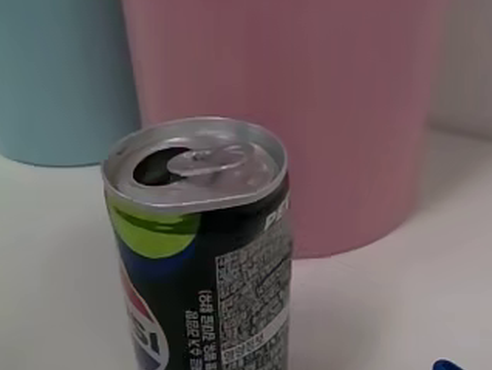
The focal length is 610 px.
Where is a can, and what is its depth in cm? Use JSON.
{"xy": [203, 234], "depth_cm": 15.4}
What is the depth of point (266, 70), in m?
0.241
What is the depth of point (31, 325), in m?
0.268
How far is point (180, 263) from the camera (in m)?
0.159
